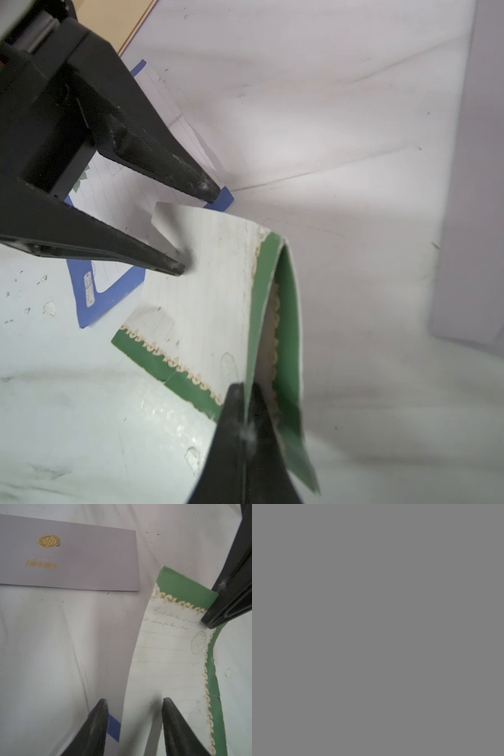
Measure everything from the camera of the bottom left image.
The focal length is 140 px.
Is the envelope @ (1, 558) still farther away than 4.7 cm along the line the tool tip is pointing? Answer yes or no.
=> Yes.
How far left or right should I steer the arm to line up with the envelope @ (1, 558), in cm?
=> 14.9 cm to the left.
